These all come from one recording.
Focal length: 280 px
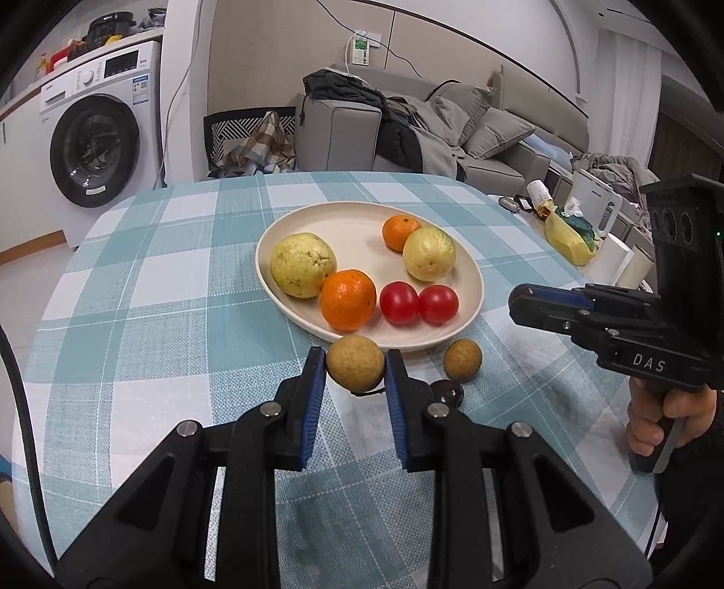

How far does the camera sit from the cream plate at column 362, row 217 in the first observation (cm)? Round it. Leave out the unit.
31
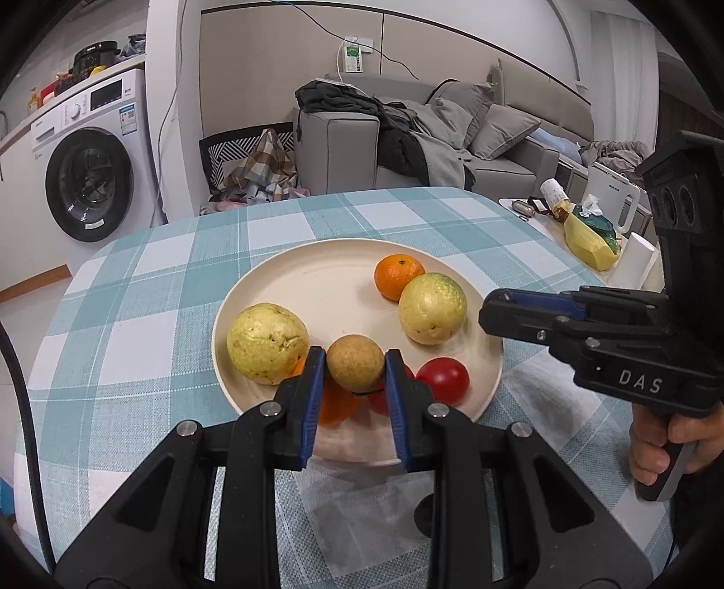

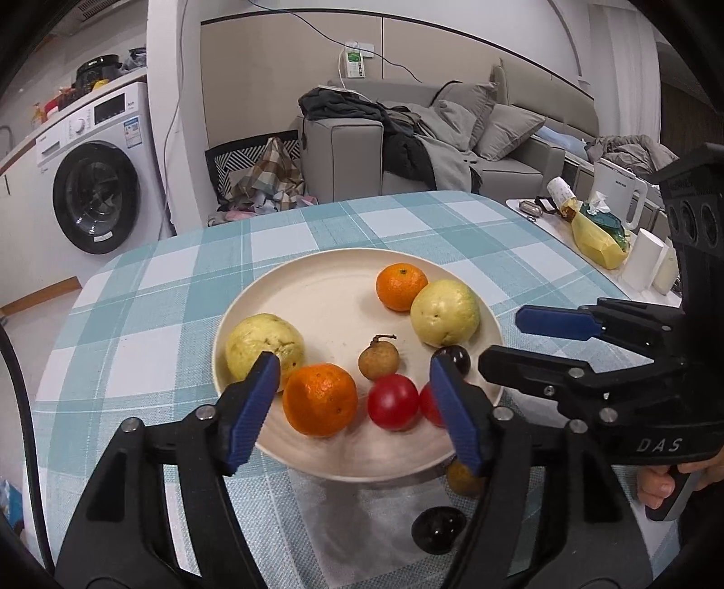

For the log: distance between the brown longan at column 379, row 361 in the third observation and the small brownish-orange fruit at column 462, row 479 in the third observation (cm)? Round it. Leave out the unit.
8
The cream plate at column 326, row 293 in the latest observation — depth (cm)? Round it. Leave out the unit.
24
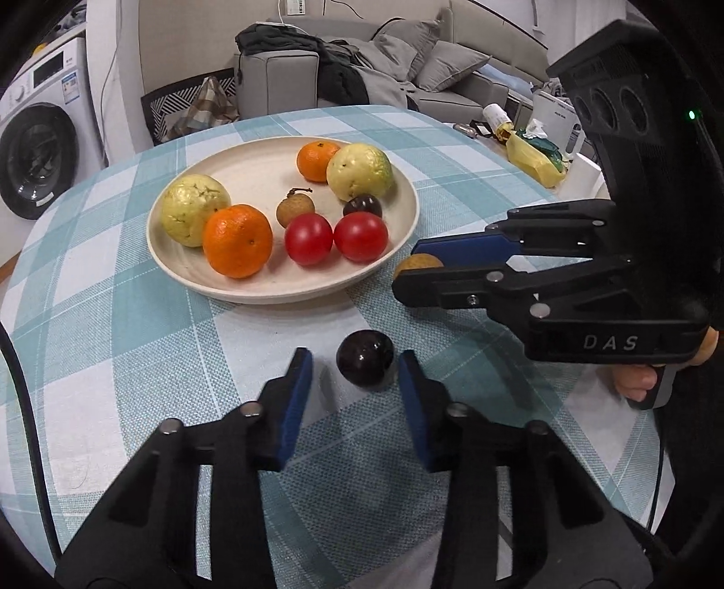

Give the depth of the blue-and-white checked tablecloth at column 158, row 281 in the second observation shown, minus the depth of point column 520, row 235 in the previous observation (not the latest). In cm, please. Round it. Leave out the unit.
-11
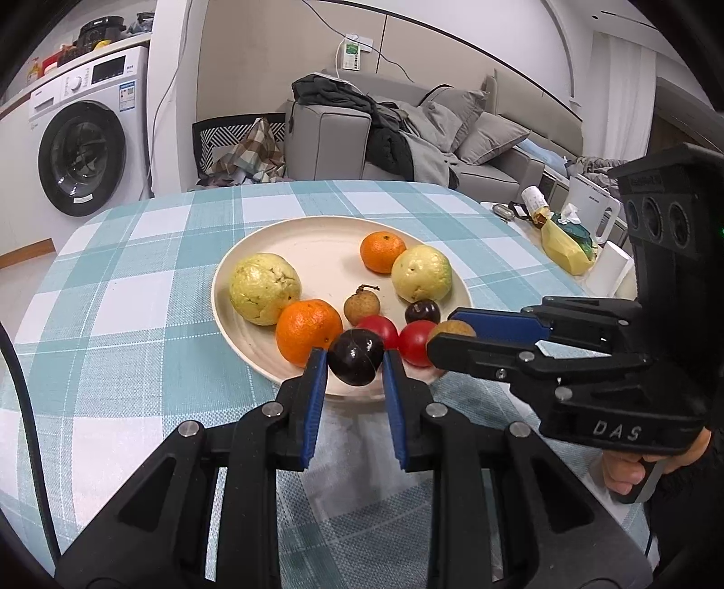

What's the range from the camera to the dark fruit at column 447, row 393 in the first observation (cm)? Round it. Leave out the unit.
14
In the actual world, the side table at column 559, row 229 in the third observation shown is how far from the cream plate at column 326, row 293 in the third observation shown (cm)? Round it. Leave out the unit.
68
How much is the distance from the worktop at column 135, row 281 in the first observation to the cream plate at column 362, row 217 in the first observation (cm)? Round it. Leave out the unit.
25
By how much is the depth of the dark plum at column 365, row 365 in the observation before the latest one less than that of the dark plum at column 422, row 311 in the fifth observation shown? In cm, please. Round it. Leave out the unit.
8
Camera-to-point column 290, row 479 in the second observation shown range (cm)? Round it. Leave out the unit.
12
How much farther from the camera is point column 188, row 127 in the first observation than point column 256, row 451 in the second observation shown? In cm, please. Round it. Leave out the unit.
76
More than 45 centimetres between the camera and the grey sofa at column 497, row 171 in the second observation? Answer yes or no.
Yes
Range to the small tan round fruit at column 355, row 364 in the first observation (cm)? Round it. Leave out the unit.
11
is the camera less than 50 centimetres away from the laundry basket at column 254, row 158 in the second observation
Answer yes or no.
No
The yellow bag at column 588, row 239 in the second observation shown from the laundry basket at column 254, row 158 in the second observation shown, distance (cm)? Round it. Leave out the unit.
142
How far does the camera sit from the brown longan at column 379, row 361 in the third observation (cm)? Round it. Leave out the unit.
16
